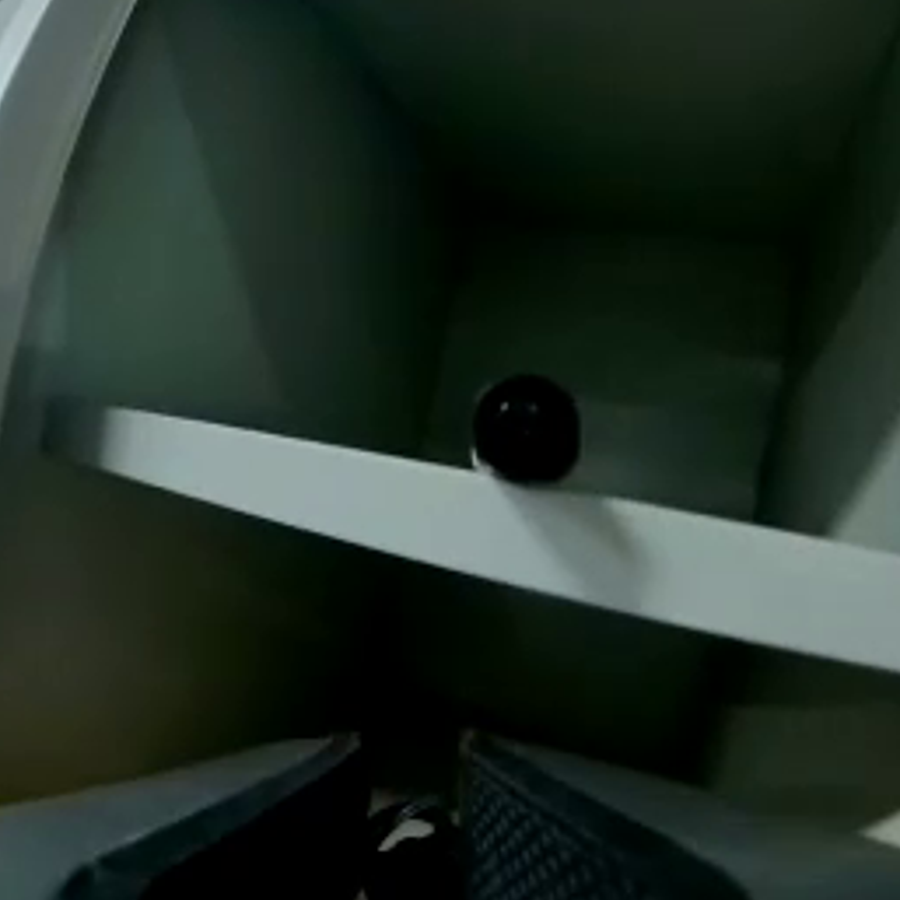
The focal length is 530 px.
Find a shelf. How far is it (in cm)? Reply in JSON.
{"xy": [695, 565], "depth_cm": 8.6}
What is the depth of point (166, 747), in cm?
24.8
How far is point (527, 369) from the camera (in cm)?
46.5
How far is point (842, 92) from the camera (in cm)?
19.9
